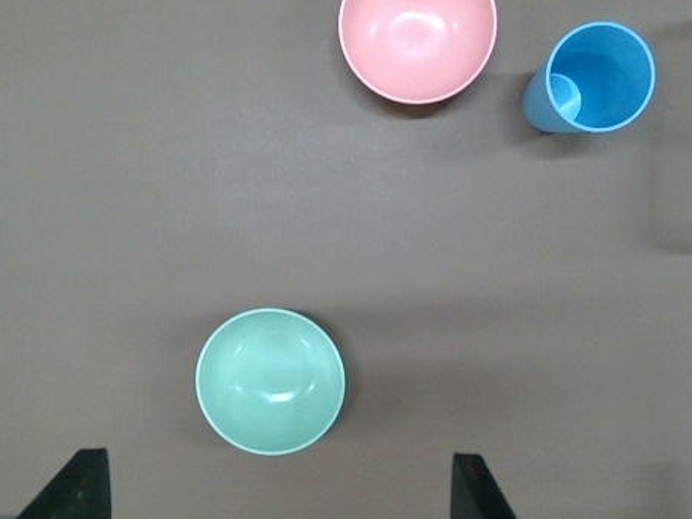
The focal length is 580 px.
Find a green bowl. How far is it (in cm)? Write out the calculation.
Location: (270, 382)
Edges: (196, 382), (345, 382)
Apparent span = 345 − 196 = 149 px
Actual span ≈ 13.8 cm
Distance = focal length × actual span / apparent span = 580 × 13.8 / 149 = 53.7 cm
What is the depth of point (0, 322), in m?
0.58
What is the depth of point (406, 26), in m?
0.54
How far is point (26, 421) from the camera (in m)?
0.59
